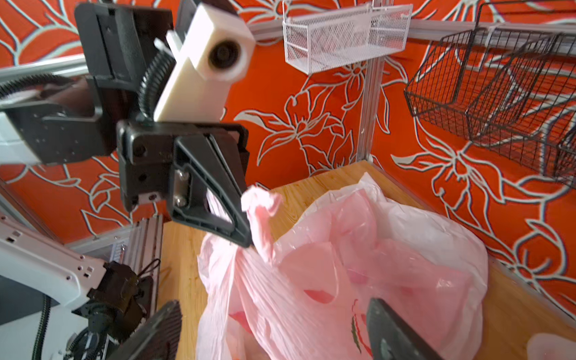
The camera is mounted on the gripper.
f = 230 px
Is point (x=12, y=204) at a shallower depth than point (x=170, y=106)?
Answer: no
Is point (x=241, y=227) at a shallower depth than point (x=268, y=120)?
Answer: yes
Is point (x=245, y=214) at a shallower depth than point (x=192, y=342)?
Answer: yes
